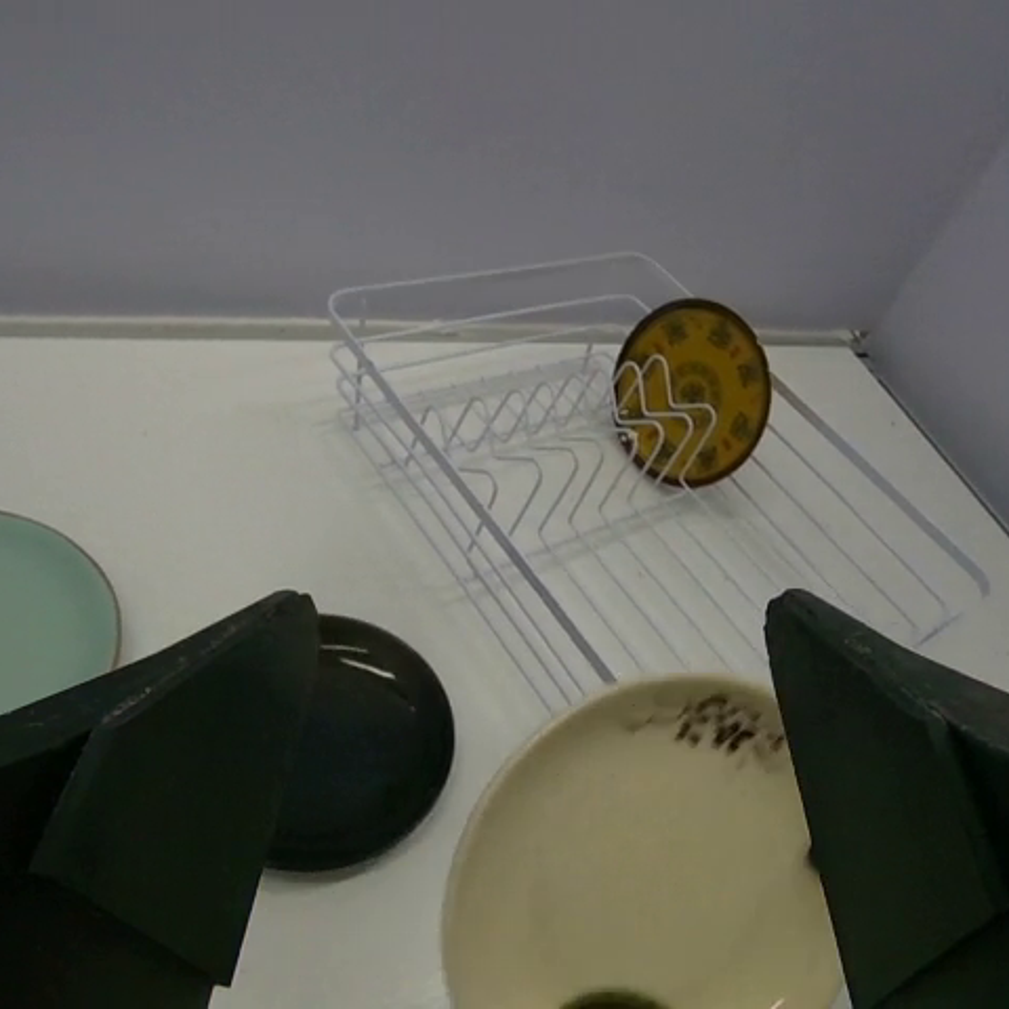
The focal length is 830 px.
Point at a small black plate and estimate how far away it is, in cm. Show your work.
Position in the image: (373, 757)
Edge pixels: (348, 866), (396, 640)
Size in the image = √((396 − 348)² + (866 − 640)²) = 231 px
Real size ≈ 13.1 cm
Depth = focal length × real size ÷ size in the image = 830 × 13.1 ÷ 231 = 47.1 cm
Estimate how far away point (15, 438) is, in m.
0.523
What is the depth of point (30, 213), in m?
0.554
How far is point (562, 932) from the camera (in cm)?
25.7
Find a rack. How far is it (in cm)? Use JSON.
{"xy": [606, 572], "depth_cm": 61.0}
